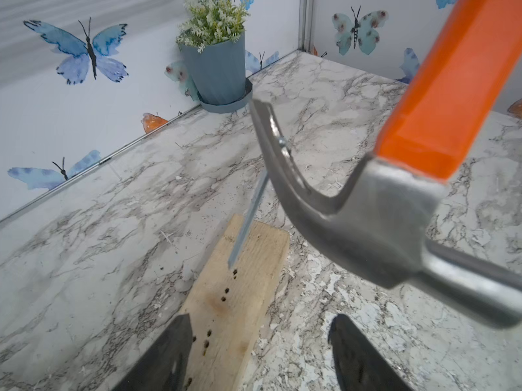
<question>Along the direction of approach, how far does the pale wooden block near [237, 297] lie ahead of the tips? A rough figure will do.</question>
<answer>Approx. 10 centimetres.</answer>
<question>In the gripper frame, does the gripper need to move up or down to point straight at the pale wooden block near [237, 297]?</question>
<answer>Down.</answer>
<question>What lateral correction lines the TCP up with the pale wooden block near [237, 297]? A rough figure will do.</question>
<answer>Left: 2 centimetres.</answer>
